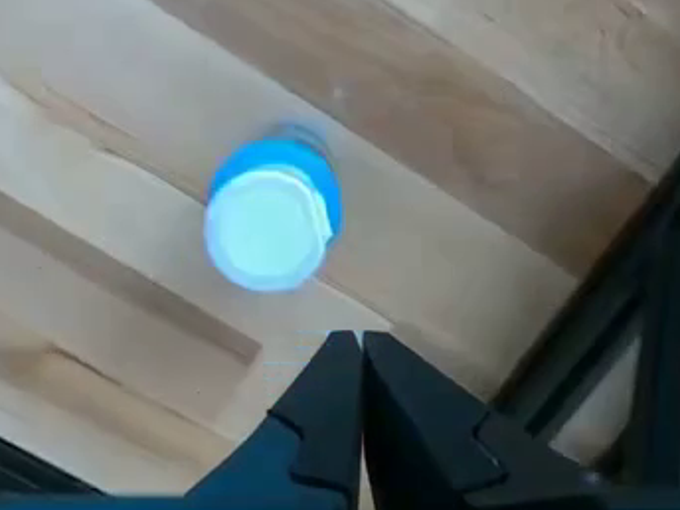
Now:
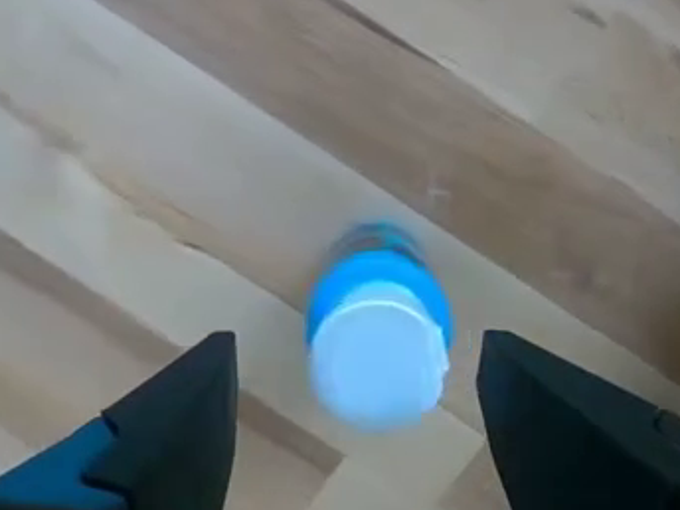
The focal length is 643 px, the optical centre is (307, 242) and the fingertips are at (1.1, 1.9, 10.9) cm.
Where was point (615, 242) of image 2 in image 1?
[506, 137]
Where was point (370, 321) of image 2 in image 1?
[260, 189]
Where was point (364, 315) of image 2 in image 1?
[254, 185]
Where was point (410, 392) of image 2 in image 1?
[293, 247]
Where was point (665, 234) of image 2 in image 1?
[550, 129]
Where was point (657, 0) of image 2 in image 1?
out of view
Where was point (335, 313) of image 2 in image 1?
[226, 186]
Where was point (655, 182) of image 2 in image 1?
[541, 80]
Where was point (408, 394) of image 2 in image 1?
[291, 249]
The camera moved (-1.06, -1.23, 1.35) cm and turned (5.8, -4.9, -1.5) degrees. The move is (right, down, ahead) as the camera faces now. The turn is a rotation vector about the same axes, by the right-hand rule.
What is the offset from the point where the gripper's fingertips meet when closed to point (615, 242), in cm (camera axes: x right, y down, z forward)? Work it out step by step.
In image 1: (506, 137)
Lens distortion: small
With the camera's turn undone = (506, 137) rotated by (-5.8, 4.9, 1.5) degrees = (567, 207)
Parallax in x = 567 − 615 = -48 px
Pixels from centre = 567 − 307 = 260 px
Depth = (focal length × move right − pixels from centre × move ahead) / parallax = (643 × (-1.06) − 260 × 1.35) / (-48) = (-681.58 − 351) / (-48) = -1032.58 / (-48) = 21.5 cm
Right of the camera = (x − centre x) × depth / focal length = (615 − 307) × 21.5 / 643 = 10.3 cm
Down from the camera = (y − centre y) × depth / focal length = (242 − 242) × 21.5 / 643 = 0.0 cm
From the fingertips = (right, down, depth) − fingertips = (10.3, 0.0, 21.5) − (1.1, 1.9, 10.9) = (9.2, -1.9, 10.6) cm
Would the fingertips close on that exact spot? no
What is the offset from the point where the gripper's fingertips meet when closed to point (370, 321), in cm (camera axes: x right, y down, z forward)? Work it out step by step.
In image 1: (260, 189)
Lens distortion: small
With the camera's turn undone = (260, 189) rotated by (-5.8, 4.9, 1.5) degrees = (316, 254)
Parallax in y = 254 − 321 = -67 px
Pixels from centre = 254 − 242 = 12 px
Depth = (focal length × move down − pixels from centre × move ahead) / parallax = (643 × (-1.23) − 12 × 1.35) / (-67) = (-790.89 − 16.2) / (-67) = -807.09 / (-67) = 12.0 cm
Right of the camera = (x − centre x) × depth / focal length = (370 − 307) × 12.0 / 643 = 1.2 cm
Down from the camera = (y − centre y) × depth / focal length = (321 − 242) × 12.0 / 643 = 1.5 cm
From the fingertips = (right, down, depth) − fingertips = (1.2, 1.5, 12.0) − (1.1, 1.9, 10.9) = (0.1, -0.4, 1.1) cm
Would the fingertips close on that exact spot? maybe
